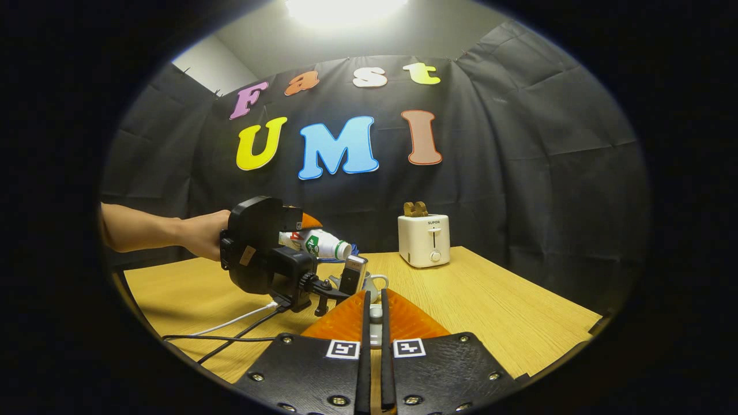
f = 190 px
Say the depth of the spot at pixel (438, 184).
Approximately 0.722 metres.
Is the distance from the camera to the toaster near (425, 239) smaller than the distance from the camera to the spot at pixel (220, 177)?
yes
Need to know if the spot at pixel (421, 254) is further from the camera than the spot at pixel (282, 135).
no
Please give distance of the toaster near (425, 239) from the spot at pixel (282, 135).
The distance is about 0.818 metres.
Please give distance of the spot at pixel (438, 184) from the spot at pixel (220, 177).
My estimate is 1.094 metres.
